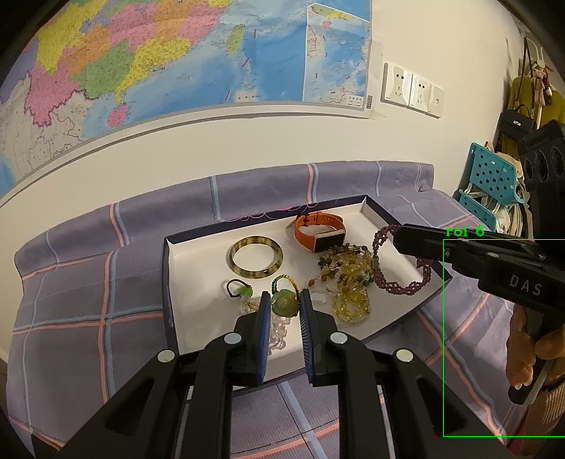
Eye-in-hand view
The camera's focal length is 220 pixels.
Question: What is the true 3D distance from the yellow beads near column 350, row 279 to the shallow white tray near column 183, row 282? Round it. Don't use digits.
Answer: eighteen centimetres

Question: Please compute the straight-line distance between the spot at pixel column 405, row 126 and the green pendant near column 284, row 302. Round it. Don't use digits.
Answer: fifty centimetres

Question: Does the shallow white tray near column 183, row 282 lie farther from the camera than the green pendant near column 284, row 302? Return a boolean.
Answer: true

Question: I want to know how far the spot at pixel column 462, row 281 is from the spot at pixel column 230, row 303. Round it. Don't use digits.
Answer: thirty-one centimetres

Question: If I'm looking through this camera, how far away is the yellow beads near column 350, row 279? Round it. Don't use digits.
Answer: twenty-two centimetres

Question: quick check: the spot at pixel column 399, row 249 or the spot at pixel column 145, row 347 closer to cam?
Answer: the spot at pixel column 399, row 249

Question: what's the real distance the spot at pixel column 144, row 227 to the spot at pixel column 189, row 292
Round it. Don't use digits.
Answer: sixteen centimetres

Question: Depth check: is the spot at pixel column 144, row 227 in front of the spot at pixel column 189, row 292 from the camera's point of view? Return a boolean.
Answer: false

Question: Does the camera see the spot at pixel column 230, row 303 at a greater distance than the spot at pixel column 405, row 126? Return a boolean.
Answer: false

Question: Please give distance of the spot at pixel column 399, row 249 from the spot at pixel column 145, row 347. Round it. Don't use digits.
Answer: twenty-three centimetres

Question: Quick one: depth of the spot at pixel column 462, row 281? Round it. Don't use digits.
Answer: twenty-three centimetres

